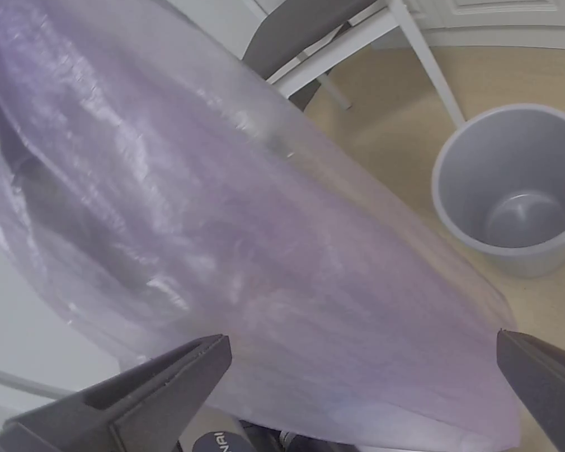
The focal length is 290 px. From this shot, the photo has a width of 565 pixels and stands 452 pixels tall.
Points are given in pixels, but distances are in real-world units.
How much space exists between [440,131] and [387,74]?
390mm

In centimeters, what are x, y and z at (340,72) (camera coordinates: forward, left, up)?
(113.0, -22.8, 66.2)

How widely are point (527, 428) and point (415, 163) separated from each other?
62.8 cm

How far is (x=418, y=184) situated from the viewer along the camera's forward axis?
2.131 ft

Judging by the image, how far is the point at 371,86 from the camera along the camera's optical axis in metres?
0.931

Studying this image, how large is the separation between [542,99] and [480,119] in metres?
0.359

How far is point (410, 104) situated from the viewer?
0.761 meters

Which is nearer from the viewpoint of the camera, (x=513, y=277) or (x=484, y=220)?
(x=513, y=277)

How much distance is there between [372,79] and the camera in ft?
3.099

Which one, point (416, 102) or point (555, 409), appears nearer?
point (555, 409)

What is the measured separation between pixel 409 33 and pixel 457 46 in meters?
0.503

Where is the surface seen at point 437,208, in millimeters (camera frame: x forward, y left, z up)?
(348, -204, 21)

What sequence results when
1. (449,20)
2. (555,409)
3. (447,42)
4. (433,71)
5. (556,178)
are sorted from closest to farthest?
(555,409), (556,178), (433,71), (449,20), (447,42)

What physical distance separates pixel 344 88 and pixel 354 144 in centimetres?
33.5

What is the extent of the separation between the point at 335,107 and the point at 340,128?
0.452 feet

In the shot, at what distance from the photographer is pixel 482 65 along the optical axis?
2.006ft

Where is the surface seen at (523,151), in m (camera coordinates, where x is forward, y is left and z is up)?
(0.350, -0.382, 0.116)

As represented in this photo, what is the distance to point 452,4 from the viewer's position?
559 mm

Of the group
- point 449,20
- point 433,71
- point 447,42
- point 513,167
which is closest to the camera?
point 513,167

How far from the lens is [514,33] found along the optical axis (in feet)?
1.647

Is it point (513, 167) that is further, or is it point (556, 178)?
point (513, 167)

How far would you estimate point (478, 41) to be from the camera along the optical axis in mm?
619

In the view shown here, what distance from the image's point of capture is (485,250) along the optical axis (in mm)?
280
